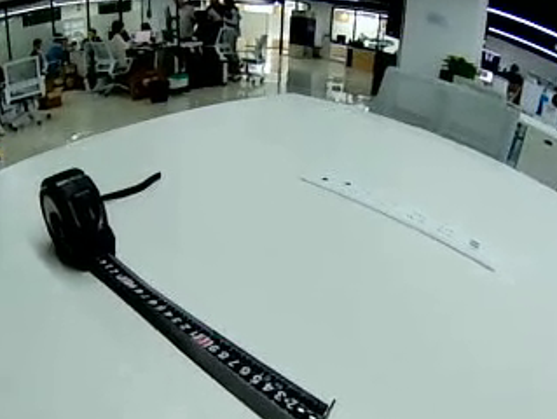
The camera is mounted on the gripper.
how far away is the case near (x=74, y=215) from the camera in this shot
Measure in cm. Answer in JSON.
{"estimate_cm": 29.7}

What distance is the spot at (x=493, y=259) from the camera at in cm? Answer in JSON.
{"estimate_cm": 41.8}

How far does the camera sit from the spot at (x=439, y=254) in cm? Answer in JSON.
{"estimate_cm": 40.7}

Please tell me the depth of the spot at (x=400, y=147) as seen from the camera. Measure in cm. Answer in JSON.
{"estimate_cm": 78.0}

Please tell me the depth of the spot at (x=501, y=203) as seen from the camera. Measure in cm. Answer in JSON.
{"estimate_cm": 60.1}

